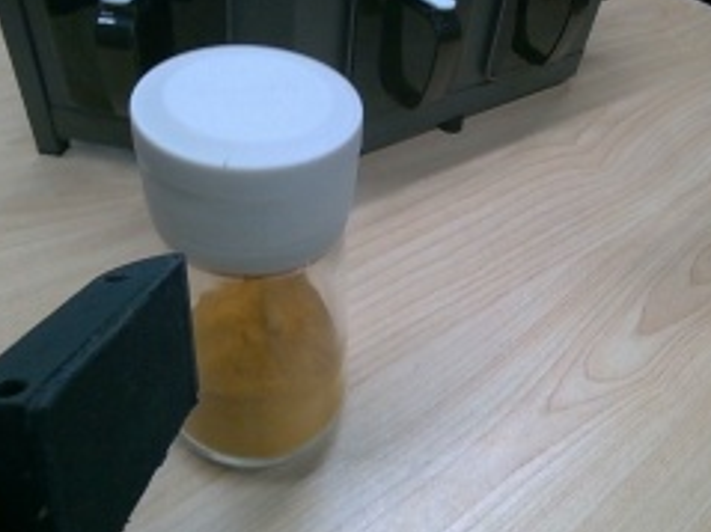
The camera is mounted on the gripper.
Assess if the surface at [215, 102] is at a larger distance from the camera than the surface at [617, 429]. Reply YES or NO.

NO

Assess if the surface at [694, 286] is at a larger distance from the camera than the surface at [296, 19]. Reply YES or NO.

YES

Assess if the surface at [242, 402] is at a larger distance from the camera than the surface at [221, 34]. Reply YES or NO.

NO

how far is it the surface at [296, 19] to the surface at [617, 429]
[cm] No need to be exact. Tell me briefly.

Roughly 23 cm in a straight line.

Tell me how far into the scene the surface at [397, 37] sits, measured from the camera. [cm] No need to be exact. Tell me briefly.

Estimated at 33 cm.

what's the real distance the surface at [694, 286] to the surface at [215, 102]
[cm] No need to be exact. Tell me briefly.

Close to 29 cm.

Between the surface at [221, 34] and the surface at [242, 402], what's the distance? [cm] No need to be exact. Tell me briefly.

Roughly 18 cm.

